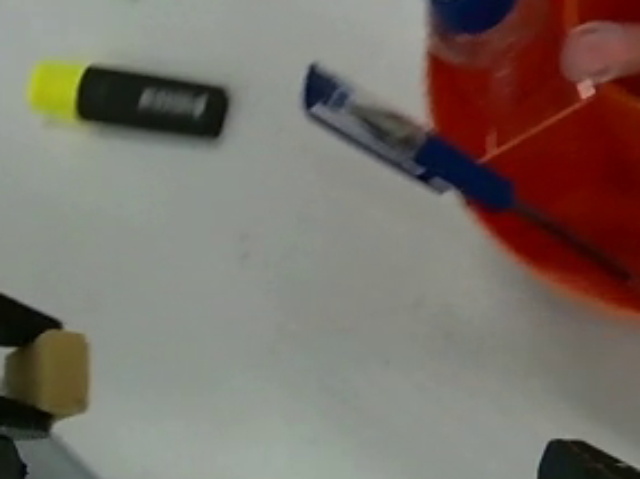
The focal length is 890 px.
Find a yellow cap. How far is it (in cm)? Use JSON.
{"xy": [54, 81], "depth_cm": 41.3}
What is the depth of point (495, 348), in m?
0.325
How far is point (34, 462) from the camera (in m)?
0.422
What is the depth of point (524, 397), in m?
0.318
